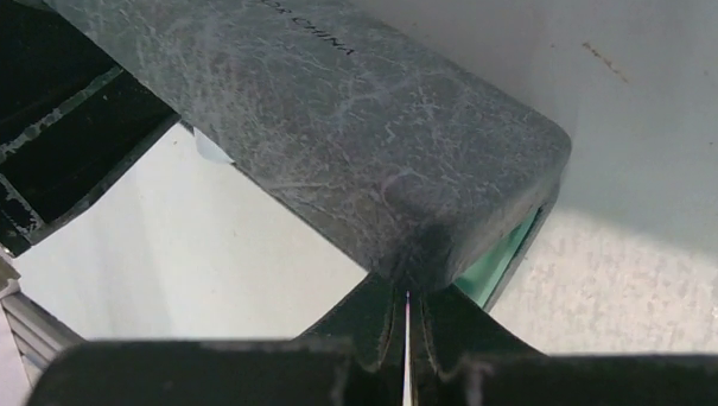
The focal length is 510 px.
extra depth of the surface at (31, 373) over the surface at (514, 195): 21.1 in
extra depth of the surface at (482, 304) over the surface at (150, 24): 1.8 in
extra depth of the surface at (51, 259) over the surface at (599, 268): 12.5 in
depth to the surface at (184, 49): 4.3 in
